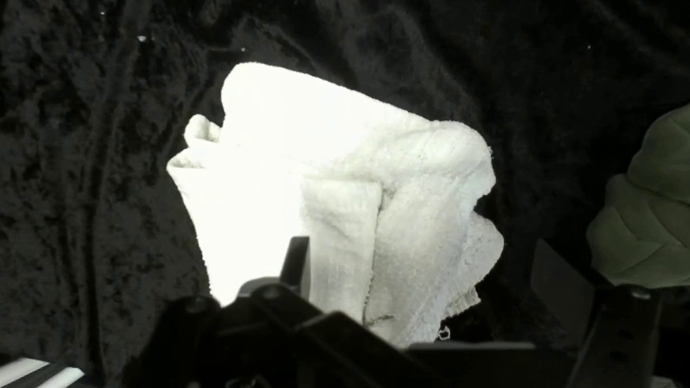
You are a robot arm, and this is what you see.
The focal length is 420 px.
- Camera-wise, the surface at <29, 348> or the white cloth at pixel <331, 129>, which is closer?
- the white cloth at pixel <331, 129>
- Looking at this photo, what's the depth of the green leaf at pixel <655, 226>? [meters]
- about 0.22 m
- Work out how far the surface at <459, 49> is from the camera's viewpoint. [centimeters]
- about 24 cm
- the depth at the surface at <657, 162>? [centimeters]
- about 22 cm
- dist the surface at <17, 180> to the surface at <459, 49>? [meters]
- about 0.31 m
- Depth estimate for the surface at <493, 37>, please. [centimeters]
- about 24 cm
